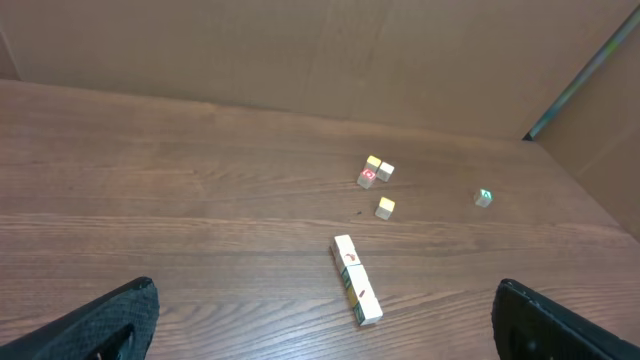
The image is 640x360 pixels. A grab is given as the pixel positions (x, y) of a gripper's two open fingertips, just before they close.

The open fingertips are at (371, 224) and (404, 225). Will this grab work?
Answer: No

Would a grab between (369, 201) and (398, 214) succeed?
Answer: Yes

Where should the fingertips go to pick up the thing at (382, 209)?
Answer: [[372, 206], [393, 216]]

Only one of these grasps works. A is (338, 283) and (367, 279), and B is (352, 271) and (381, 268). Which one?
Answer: A

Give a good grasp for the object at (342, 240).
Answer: [[327, 272], [369, 270]]

